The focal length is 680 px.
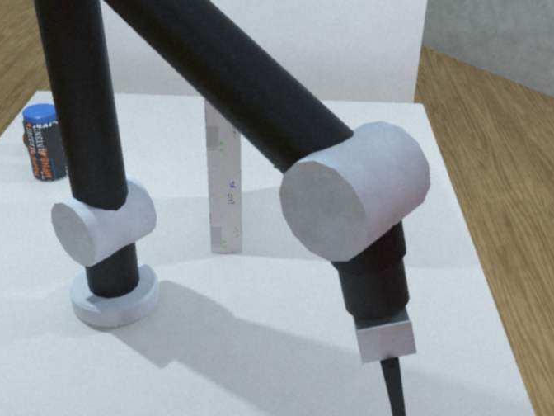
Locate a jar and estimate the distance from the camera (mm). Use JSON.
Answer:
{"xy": [44, 142], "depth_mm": 1315}

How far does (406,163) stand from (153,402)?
49.7 cm

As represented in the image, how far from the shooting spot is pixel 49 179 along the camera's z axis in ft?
4.458

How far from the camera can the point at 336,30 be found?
1.797m

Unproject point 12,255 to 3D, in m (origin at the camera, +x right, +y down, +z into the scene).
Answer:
(-0.440, 0.079, 1.166)

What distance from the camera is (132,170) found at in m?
1.409

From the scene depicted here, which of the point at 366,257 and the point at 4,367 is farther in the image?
the point at 4,367

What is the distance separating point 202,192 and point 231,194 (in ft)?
0.777

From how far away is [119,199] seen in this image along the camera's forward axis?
0.952 m

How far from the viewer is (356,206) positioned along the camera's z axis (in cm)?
57.4

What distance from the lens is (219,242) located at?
3.824ft

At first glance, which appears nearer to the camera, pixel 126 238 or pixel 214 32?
pixel 214 32

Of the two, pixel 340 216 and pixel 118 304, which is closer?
pixel 340 216

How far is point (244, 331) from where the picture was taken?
101.7 cm

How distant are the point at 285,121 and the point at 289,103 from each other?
0.018 m

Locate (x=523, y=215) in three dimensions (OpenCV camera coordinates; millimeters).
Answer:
(886, 25, 2422)

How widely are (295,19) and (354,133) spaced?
1222mm

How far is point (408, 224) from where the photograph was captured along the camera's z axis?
125.8cm
